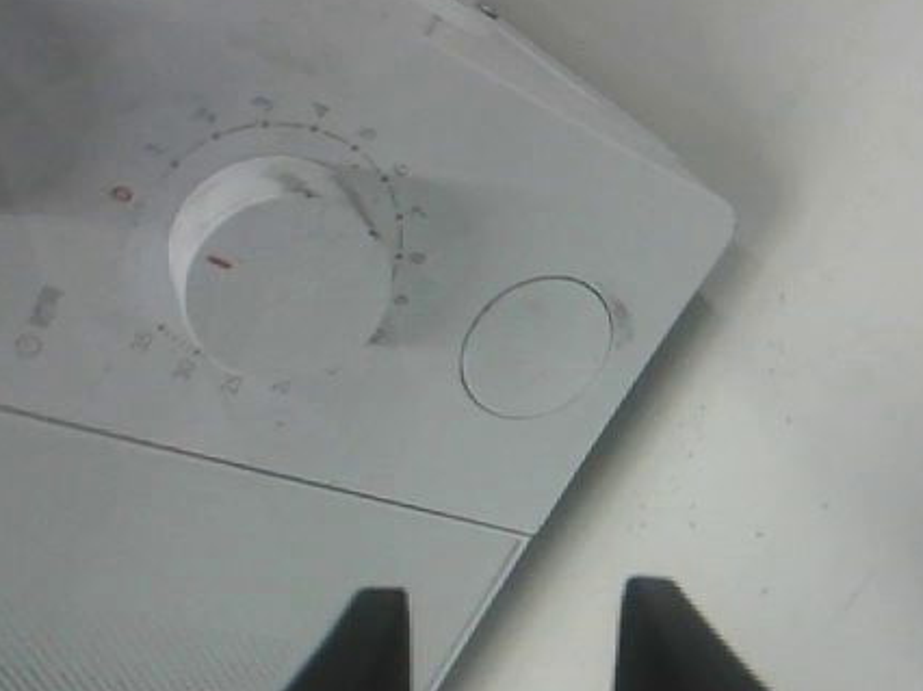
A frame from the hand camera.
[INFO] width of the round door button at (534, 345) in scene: 1.4 in
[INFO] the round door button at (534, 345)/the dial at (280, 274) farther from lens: the round door button
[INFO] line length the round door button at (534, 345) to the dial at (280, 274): 2.6 in
